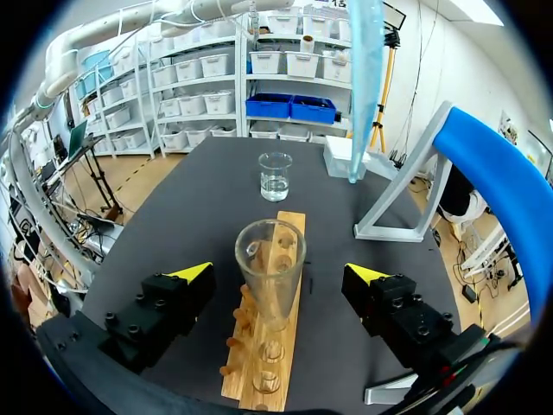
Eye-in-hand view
<question>Check whether the distance from the camera to pixel (297, 171) is below 0.33 m. Write 1 for yes and 0 for no.</question>
<answer>0</answer>
<question>Check whether the distance from the camera to pixel (429, 235) is below 0.7 m. Write 1 for yes and 0 for no.</question>
<answer>1</answer>
<question>Check whether the distance from the camera to pixel (274, 162) is below 0.88 m. Write 1 for yes and 0 for no.</question>
<answer>1</answer>
